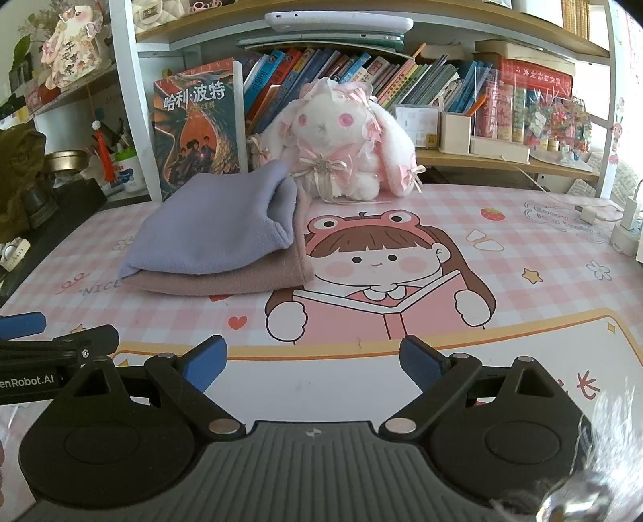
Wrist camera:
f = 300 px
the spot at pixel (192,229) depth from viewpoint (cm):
29
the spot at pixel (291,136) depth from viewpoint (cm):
40
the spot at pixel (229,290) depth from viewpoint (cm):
27
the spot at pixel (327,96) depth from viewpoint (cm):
34
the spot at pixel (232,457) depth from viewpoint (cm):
5
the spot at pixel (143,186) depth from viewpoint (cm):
57
